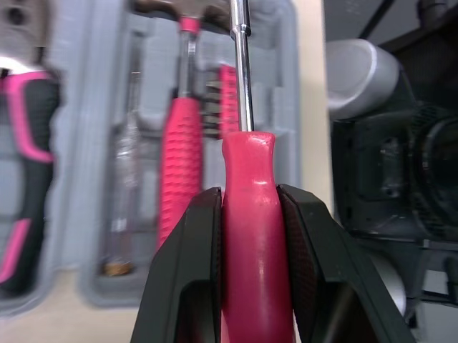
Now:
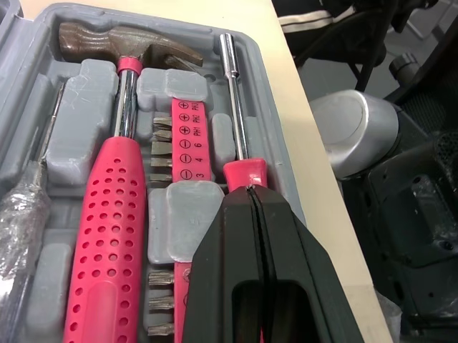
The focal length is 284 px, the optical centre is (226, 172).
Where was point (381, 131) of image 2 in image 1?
[378, 88]
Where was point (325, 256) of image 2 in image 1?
on the gripper
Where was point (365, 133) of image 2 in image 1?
[365, 88]
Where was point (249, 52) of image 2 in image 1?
[286, 29]
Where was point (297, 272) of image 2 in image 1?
on the gripper
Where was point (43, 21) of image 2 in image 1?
out of view
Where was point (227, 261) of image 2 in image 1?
on the gripper
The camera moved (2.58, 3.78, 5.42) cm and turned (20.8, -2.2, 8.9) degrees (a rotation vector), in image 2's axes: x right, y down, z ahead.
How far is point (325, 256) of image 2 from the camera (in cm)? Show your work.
In image 1: it moves with the camera, so can't triangulate
Depth ≈ 6.6 cm
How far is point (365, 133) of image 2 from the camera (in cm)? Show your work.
In image 1: (365, 88)
Lens distortion: small
Without the rotation = (365, 88) rotated by (-20.8, 2.2, -8.9) degrees = (365, 172)
Disparity in y = 172 - 133 = 39 px
Pixels from centre = 172 - 172 = 0 px
Depth = (focal length × move down - pixels from centre × move ahead) / disparity = (284 × 3.78 - 0 × 5.42) / 39 = (1073.52 - 0) / 39 = 1073.52 / 39 = 27.5 cm
